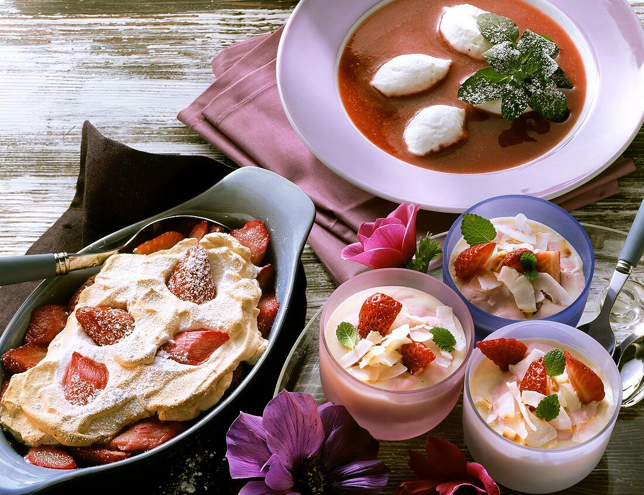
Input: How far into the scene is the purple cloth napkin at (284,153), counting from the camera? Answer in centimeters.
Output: 74.8 cm.
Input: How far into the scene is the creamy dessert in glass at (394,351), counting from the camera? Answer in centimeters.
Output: 53.6 cm.
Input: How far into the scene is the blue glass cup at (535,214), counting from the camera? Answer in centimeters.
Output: 60.5 cm.
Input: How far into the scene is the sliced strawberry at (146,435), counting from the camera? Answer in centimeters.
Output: 56.8 cm.
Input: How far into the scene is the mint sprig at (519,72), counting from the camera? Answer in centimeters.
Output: 71.2 cm.
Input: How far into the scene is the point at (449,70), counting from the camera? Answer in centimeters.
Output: 75.8 cm.
